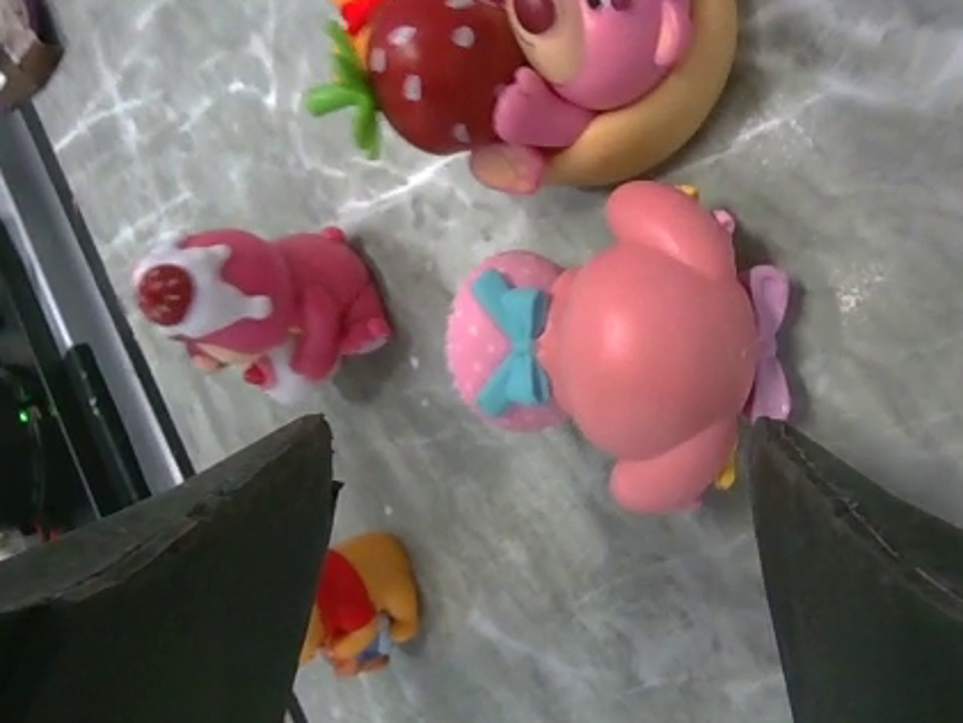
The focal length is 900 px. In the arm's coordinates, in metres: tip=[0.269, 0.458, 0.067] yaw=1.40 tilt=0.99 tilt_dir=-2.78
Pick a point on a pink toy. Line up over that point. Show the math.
Pink toy: pixel (641, 344)
Where the gripper would land: (588, 426)
Offset right in the picture ≈ 0.012 m
Offset up in the picture ≈ 0.015 m
Picture right, in the arm's axes = (cos(yaw), sin(yaw)) = (cos(1.40), sin(1.40)) = (0.170, 0.985)
Picture up, in the arm's axes = (-sin(yaw), cos(yaw)) = (-0.985, 0.170)
Move = offset right × picture right + offset up × picture up = 0.012 × (0.170, 0.985) + 0.015 × (-0.985, 0.170) = (-0.013, 0.014) m
New position = tip + move = (0.269, 0.458) + (-0.013, 0.014) = (0.256, 0.472) m
Length of the move = √((-0.013)² + 0.014²) = 0.019 m
Lined up already (within 0.02 m)? 0.019 < 0.02, so yes
